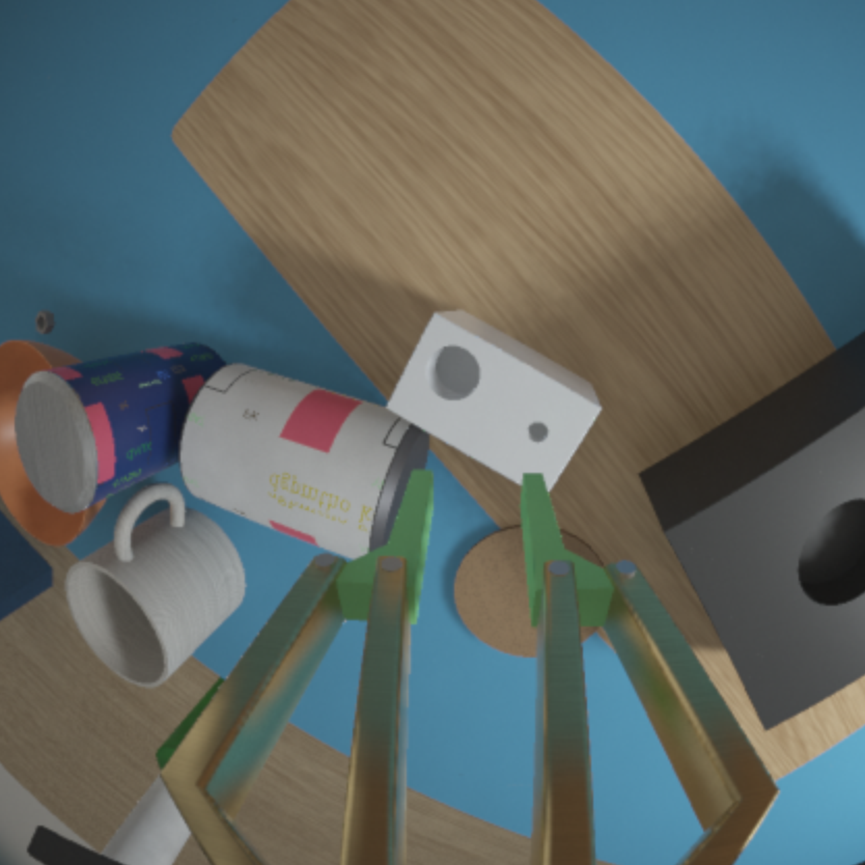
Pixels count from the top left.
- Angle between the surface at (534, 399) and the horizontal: 0°
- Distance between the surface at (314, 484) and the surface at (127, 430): 91 millimetres
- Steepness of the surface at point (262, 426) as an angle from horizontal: 38°
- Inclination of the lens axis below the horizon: 70°
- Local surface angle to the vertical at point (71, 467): 90°
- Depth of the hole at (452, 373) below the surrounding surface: 18 millimetres
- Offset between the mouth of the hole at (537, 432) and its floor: 6 millimetres
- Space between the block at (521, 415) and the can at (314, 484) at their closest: 7 millimetres
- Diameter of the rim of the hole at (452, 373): 22 millimetres
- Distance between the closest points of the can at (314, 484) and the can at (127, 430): 9 millimetres
